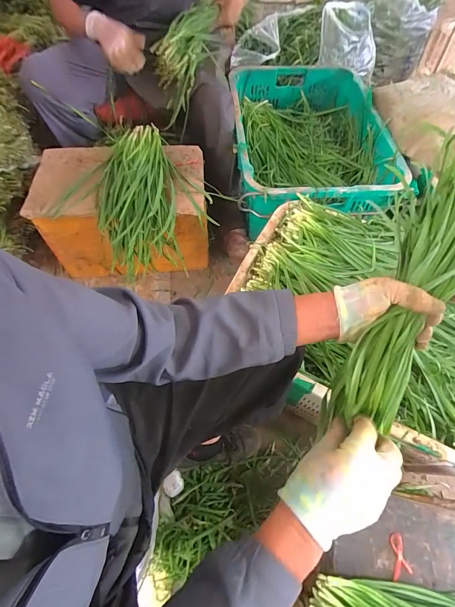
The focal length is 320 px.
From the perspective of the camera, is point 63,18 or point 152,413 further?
point 63,18

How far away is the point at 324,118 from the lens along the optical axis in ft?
4.17

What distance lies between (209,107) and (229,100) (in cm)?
7.0

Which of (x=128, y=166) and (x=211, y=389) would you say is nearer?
(x=211, y=389)

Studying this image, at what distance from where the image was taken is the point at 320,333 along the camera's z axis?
0.42 metres

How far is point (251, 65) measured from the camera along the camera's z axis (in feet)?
4.24

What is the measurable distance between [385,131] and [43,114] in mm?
1119

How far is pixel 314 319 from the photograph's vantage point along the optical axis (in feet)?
1.36

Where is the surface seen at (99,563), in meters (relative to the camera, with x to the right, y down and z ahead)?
(-0.111, 0.225, 0.279)

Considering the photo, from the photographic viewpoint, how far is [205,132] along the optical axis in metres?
1.02

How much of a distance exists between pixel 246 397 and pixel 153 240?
501 millimetres

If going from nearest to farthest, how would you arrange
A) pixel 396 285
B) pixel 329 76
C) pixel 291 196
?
pixel 396 285 < pixel 291 196 < pixel 329 76

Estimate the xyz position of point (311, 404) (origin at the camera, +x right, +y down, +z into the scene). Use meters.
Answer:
(0.192, 0.229, 0.733)

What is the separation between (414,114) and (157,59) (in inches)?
32.16

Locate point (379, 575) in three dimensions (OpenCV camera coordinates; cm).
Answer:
(26.0, 46.5, 55.3)

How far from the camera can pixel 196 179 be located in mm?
927

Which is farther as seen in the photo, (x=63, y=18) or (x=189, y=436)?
(x=63, y=18)

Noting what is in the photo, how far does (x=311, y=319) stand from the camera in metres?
0.42

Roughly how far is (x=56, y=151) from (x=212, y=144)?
472 mm

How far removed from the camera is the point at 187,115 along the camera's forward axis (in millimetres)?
1052

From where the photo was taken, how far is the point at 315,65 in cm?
126.4

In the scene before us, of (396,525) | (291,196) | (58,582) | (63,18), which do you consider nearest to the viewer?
(58,582)

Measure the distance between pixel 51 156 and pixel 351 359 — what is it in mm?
1016
